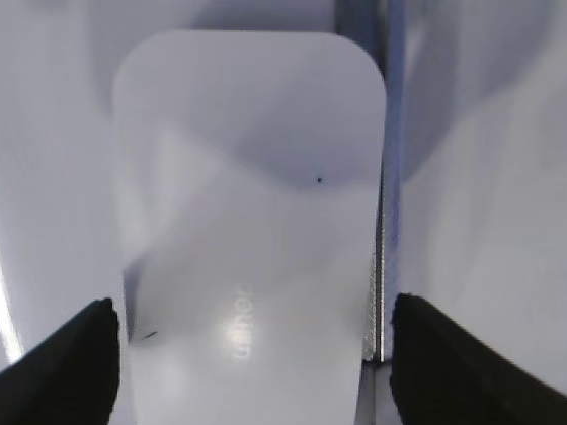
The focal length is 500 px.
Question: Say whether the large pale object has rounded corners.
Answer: Yes, its corners are rounded.

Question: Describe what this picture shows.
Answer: A blurry close-up shows a white rounded rectangular object with faint lettering on a pale surface, beside a bluish-grey strip, with dark gripper fingers at the lower left and right corners.

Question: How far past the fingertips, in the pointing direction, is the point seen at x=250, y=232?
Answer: 0.6cm

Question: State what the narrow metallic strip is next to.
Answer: The narrow metallic strip is next to the right side of the white rounded rectangular object.

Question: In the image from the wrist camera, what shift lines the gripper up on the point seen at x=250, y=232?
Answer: 0.0cm left / 2.3cm up

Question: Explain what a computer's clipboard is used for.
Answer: It temporarily holds copied or cut data so that it can be pasted elsewhere.

